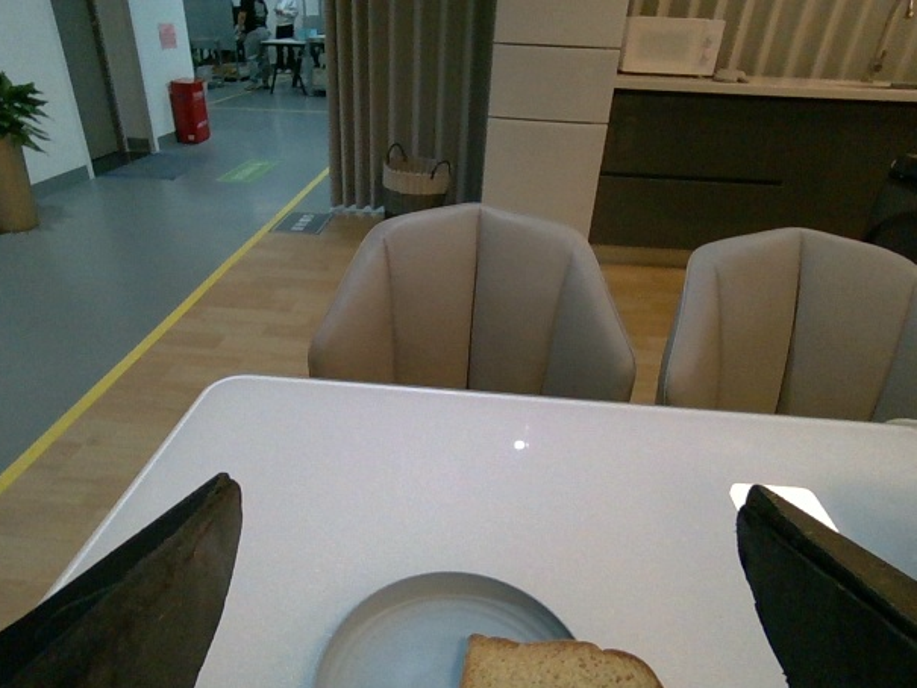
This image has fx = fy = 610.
From the end effector fingertips to the plate at pixel (390, 670) it is 0.407 m.
The gripper is lined up with the bread at pixel (544, 682) once it moves 0.068 m to the right and 0.314 m down.
The fingertips would come level with the bread at pixel (544, 682) after a forward move of 0.169 m.
